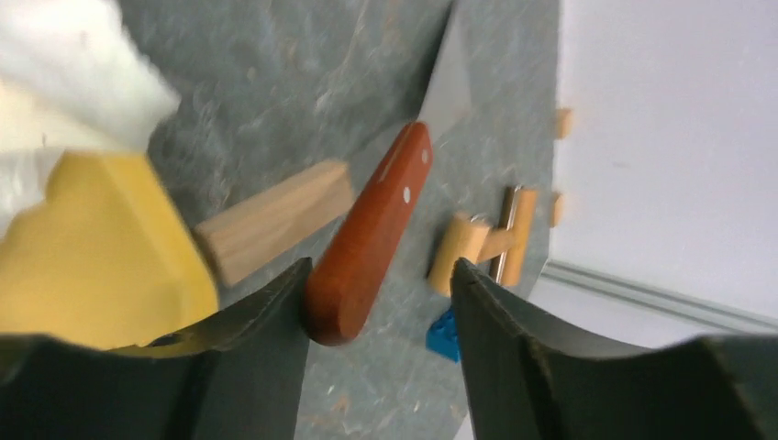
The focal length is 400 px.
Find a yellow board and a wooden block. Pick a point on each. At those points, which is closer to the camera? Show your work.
Yellow board: pixel (106, 283), depth ≈ 12.8 cm
Wooden block: pixel (244, 237), depth ≈ 16.7 cm
Depths: 12.8 < 16.7
Closer: yellow board
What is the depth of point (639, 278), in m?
0.60
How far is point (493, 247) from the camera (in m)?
0.35
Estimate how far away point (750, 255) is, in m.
0.49
